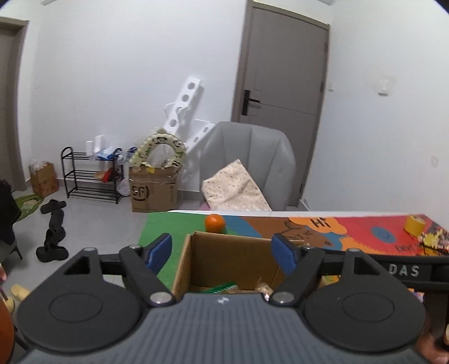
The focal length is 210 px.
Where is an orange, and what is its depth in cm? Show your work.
Position in the image: (214, 223)
Endpoints: (204, 223), (225, 223)
Size in the image = 225 - 204 = 21 px
Physical size ≈ 4.3 cm
Distance = focal length · physical size / size in the image = 210 · 4.3 / 21 = 43.0 cm
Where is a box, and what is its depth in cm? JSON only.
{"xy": [153, 187], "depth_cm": 162.4}
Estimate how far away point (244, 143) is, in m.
1.044
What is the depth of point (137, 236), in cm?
144.9
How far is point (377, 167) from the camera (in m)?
1.093
